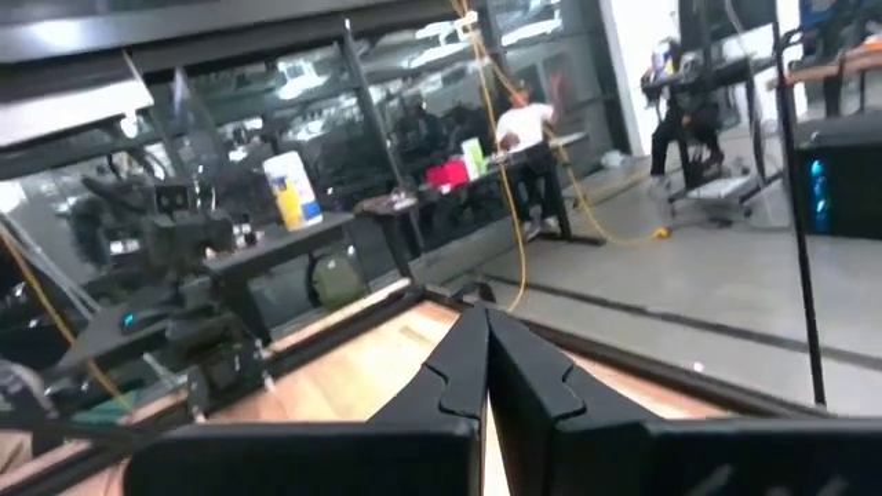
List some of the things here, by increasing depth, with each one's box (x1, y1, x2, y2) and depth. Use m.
1. black computer tower: [794, 113, 882, 240]; 2.378 m
2. red box: [426, 160, 470, 189]; 2.885 m
3. black metal pole: [744, 77, 768, 186]; 3.519 m
4. green backpack: [307, 254, 368, 310]; 3.671 m
5. black metal pole: [342, 19, 405, 189]; 4.050 m

